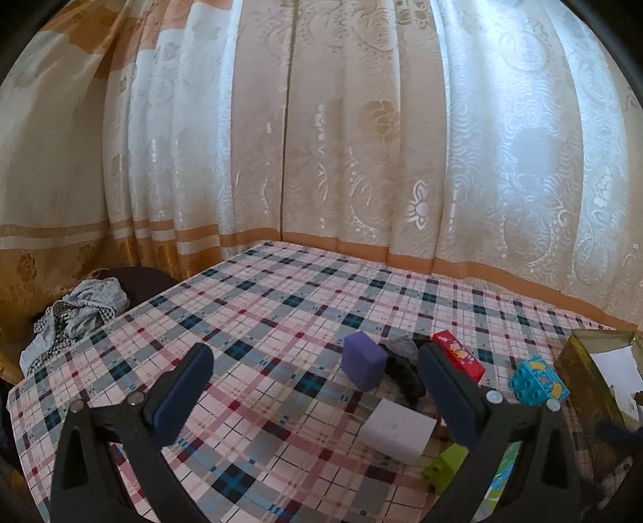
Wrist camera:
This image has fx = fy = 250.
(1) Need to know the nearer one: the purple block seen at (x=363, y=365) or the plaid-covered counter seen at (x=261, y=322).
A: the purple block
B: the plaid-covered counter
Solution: A
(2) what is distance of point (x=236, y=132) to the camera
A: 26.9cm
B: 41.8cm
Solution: B
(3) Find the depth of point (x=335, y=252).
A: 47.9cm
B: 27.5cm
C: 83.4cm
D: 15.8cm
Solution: A
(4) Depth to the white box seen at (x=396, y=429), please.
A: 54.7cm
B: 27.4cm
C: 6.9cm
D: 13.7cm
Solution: D
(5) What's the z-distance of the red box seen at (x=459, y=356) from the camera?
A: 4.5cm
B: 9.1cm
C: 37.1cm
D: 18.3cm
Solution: D
